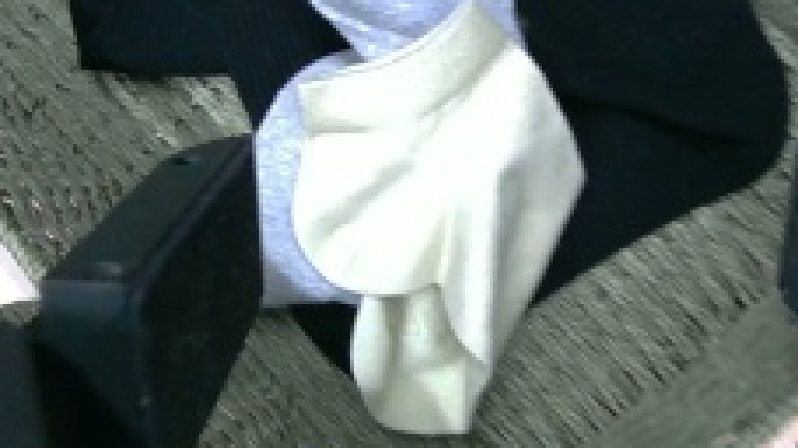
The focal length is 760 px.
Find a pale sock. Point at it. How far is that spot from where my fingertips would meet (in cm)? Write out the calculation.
Where the fingertips would meet: pixel (513, 194), depth ≈ 11.2 cm
Pale sock: pixel (442, 166), depth ≈ 23.0 cm
Forward = object depth - fingertip depth = 23.0 - 11.2 = 11.8 cm
Right of the fingertips ≈ -1.2 cm
Down from the fingertips ≈ 0.0 cm
Total distance = √(forward² + right² + down²) = √(11.8² + (-1.2)² + 0.0²) = 11.9 cm
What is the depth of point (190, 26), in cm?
26.9
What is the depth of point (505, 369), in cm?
26.3
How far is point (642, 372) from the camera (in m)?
0.257
